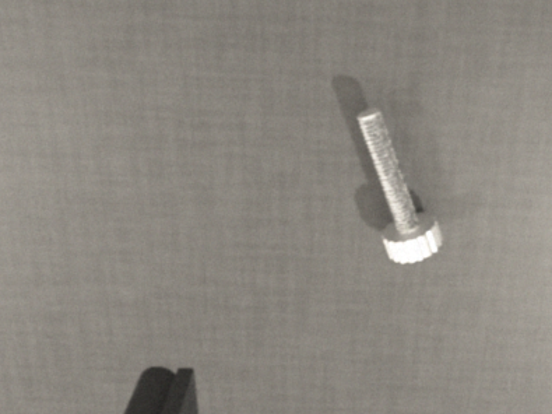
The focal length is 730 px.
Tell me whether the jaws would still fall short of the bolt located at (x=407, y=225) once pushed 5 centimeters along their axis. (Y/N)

Y.

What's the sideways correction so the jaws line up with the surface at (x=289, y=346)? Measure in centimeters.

Left: 3.2 centimeters.

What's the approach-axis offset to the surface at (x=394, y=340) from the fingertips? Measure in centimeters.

9.3 centimeters.

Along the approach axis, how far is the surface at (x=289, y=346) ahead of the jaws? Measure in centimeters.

9.2 centimeters.

